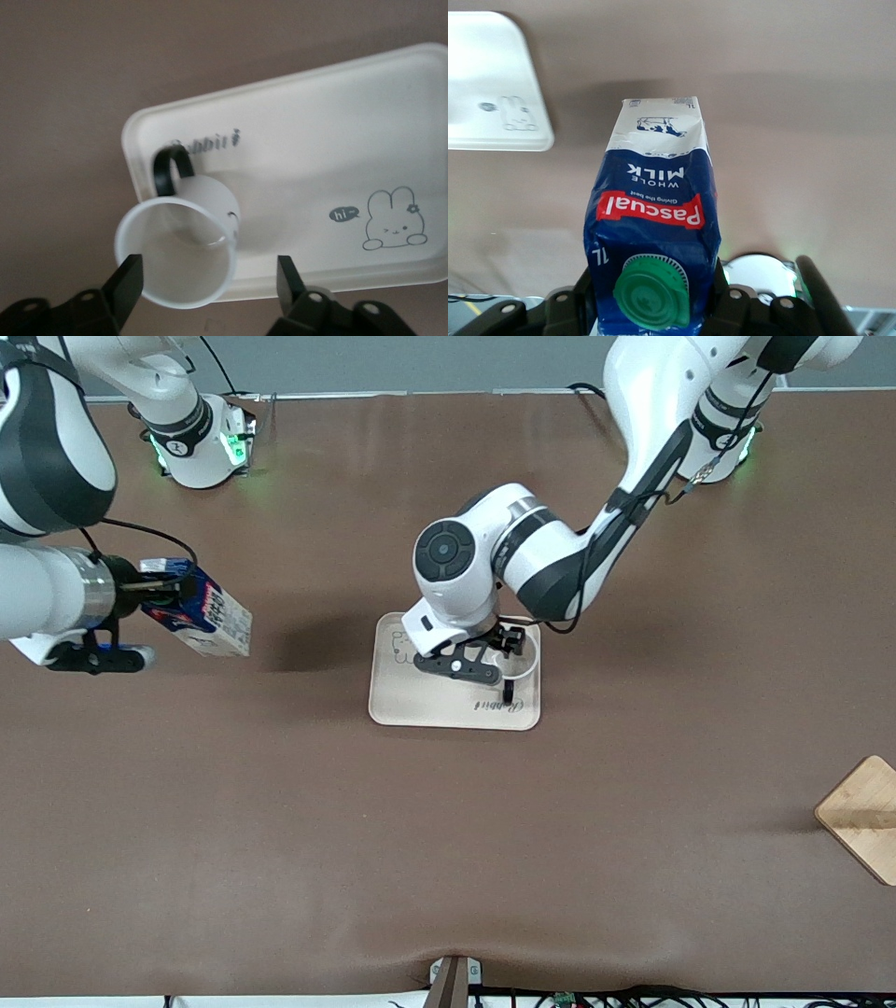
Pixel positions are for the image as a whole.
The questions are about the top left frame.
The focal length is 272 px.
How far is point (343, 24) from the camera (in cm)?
22.6
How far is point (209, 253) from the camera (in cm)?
27.6
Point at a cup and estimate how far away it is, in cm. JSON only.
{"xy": [178, 256], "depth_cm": 26.4}
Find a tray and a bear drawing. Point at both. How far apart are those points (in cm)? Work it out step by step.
Tray: pixel (314, 141), depth ≈ 25.2 cm
Bear drawing: pixel (392, 220), depth ≈ 26.0 cm
Offset across the image ≈ 10.9 cm
Depth offset = 26.0 - 25.2 = 0.8 cm
Total distance = sqrt(offset across the image^2 + depth offset^2) = sqrt(10.9^2 + 0.8^2) = 10.9 cm
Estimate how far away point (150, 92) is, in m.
0.265
